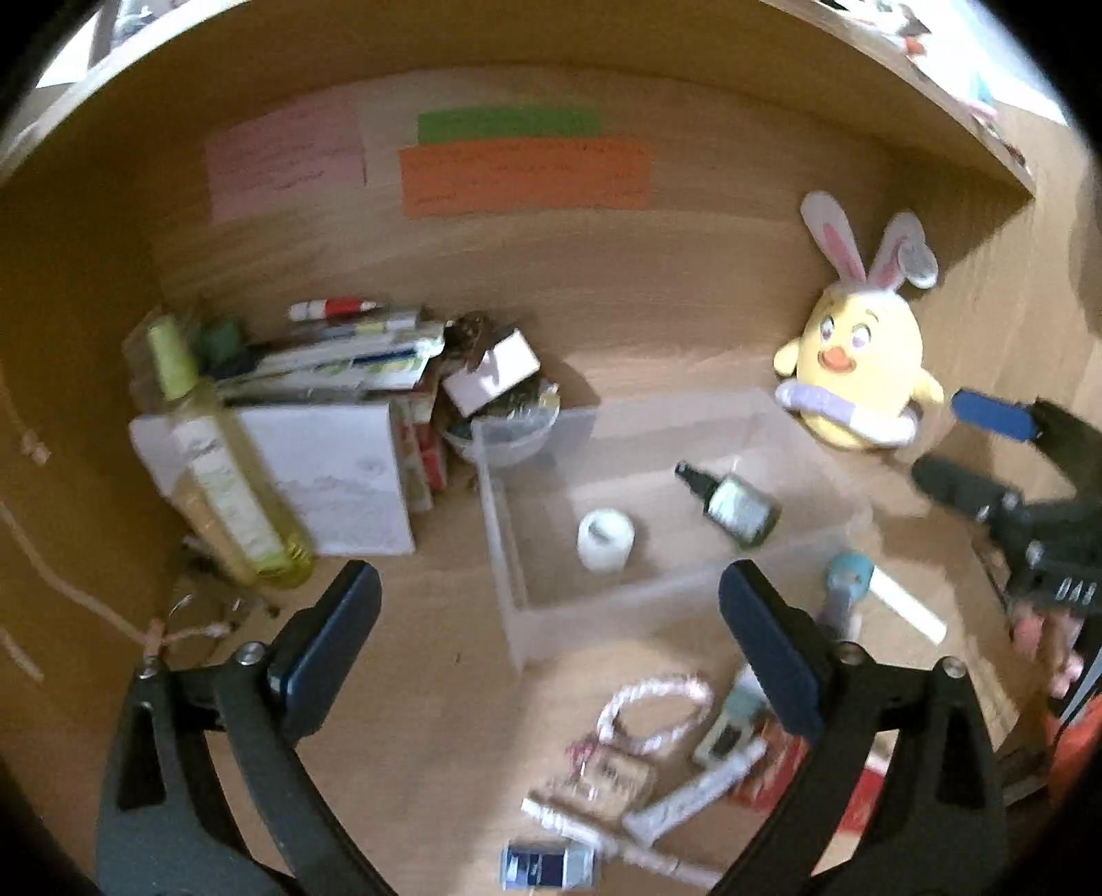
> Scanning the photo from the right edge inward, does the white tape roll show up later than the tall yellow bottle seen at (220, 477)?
no
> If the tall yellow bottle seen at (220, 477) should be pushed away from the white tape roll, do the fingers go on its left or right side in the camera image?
right
